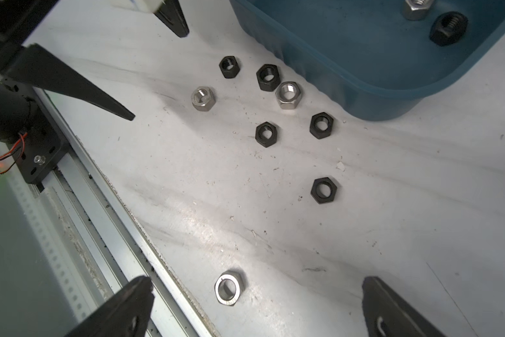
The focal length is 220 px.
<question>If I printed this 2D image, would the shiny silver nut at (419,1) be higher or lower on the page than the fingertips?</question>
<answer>The shiny silver nut at (419,1) is higher in the 2D image.</answer>
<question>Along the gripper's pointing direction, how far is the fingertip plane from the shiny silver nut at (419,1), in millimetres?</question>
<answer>204 mm along the approach axis.</answer>
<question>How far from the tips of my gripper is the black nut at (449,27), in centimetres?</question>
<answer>26.9 cm, roughly.</answer>
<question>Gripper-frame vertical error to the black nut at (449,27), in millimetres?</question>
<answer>Move the gripper 104 mm up.</answer>
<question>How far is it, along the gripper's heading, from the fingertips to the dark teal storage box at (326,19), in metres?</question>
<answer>0.226 m along the approach axis.</answer>
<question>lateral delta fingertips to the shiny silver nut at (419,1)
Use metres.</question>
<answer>0.162 m to the right, more or less.</answer>
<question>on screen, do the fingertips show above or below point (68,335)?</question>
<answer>In the picture, the fingertips are above point (68,335).</answer>
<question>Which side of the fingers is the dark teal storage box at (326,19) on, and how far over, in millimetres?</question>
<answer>Maybe 76 mm to the right.</answer>
